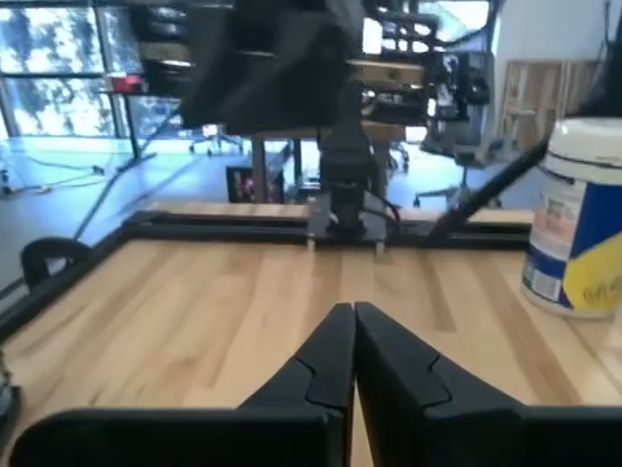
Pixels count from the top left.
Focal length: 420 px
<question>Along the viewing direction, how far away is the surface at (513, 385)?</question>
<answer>Approximately 382 mm.</answer>
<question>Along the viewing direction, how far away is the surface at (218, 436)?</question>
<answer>Approximately 35 mm.</answer>
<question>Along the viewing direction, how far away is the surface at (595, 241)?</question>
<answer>Approximately 437 mm.</answer>
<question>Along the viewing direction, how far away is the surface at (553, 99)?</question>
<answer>Approximately 4363 mm.</answer>
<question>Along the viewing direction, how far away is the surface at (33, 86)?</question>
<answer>Approximately 4282 mm.</answer>
